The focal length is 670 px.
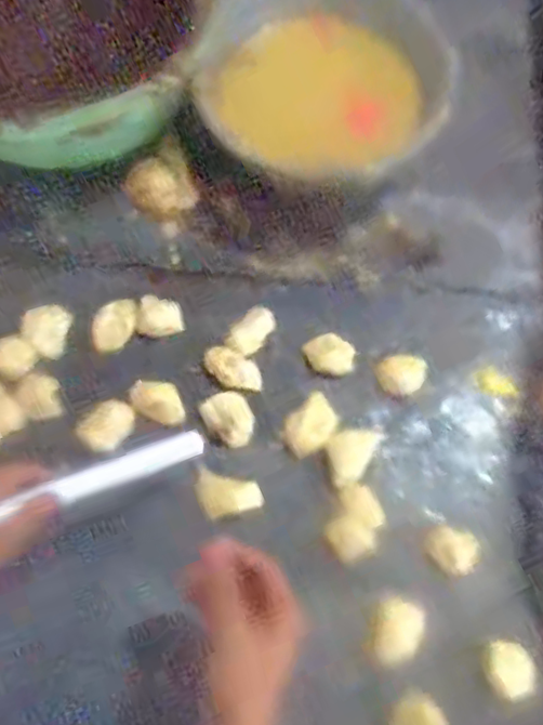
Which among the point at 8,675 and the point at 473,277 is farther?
the point at 473,277

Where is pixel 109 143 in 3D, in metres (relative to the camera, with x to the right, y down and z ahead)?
(-0.156, -0.211, 0.683)

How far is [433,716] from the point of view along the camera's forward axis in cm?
53.5

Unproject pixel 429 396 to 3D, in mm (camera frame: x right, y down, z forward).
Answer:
(158, 34, 655)

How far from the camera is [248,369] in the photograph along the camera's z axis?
2.161 feet

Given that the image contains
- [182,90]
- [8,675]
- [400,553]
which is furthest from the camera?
[182,90]

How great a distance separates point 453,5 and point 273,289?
1.10m

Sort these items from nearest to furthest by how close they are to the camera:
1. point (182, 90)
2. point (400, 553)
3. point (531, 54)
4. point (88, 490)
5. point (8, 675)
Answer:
point (8, 675), point (88, 490), point (400, 553), point (182, 90), point (531, 54)

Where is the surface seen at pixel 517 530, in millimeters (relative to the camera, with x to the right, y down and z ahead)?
(233, 159, 607)

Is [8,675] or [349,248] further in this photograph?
[349,248]

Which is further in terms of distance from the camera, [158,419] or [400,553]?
[158,419]

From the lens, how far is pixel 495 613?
0.57 metres

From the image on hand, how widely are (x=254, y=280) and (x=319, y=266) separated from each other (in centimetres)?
7.0

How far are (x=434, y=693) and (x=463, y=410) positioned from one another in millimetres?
266

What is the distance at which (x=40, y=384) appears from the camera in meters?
0.67

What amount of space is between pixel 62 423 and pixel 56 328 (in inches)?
4.18

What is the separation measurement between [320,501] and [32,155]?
0.43 meters

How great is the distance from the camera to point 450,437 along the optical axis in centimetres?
64.1

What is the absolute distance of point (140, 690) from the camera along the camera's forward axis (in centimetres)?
44.4

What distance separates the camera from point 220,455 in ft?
2.12

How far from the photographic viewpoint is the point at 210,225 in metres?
0.71

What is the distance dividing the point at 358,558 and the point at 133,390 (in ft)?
0.89

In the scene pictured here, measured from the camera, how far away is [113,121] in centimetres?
64.3
